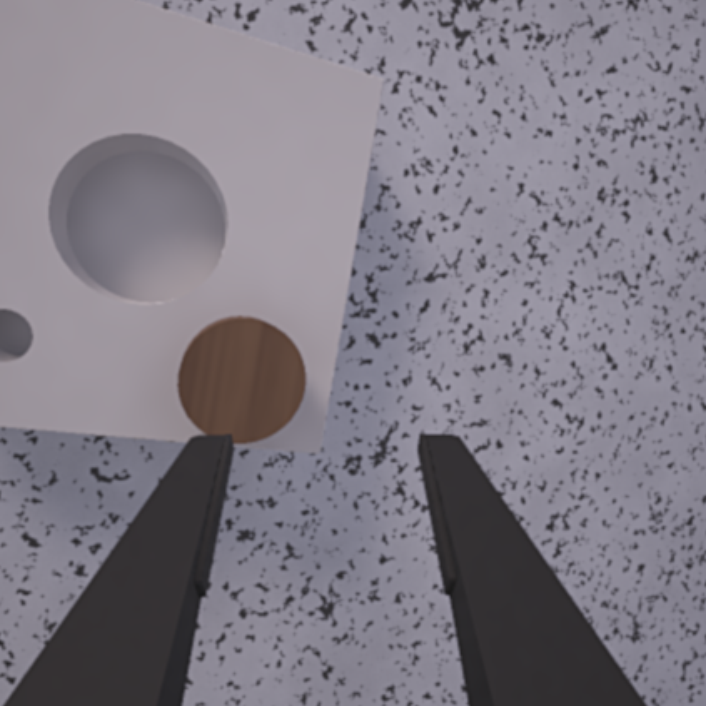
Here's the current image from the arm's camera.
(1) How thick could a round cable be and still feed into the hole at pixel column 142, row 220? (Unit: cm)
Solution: 5
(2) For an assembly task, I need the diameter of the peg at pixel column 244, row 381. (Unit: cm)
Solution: 4
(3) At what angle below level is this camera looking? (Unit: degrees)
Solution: 71
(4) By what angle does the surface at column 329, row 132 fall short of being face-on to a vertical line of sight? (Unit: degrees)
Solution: 0
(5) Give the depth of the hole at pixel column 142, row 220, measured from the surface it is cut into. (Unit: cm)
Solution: 2
